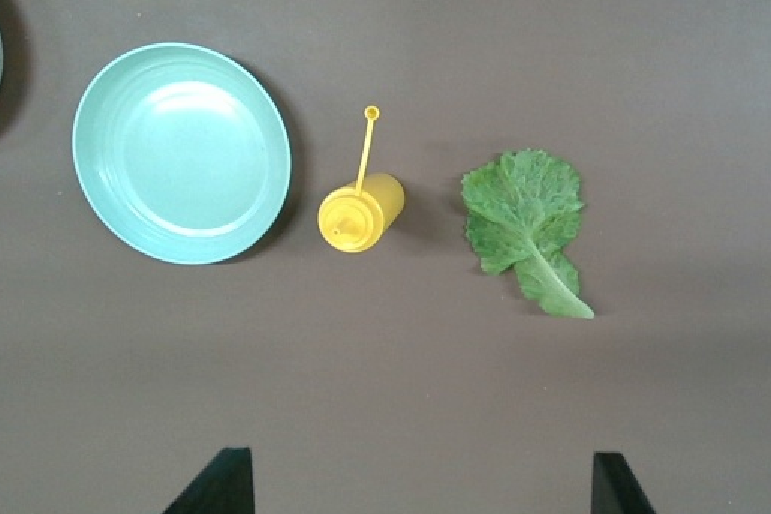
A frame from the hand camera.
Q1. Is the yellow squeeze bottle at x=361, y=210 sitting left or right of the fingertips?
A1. Left

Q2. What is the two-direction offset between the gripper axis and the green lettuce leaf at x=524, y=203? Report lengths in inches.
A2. 2.7 in right, 2.5 in up

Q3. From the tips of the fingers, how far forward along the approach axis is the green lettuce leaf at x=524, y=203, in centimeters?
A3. 38.2 cm

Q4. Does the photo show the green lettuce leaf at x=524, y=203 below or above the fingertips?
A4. Above

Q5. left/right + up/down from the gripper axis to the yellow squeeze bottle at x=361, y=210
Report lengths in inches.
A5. 2.4 in left, 2.4 in up

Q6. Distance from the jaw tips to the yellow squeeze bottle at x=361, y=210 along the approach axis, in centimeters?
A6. 25.1 cm

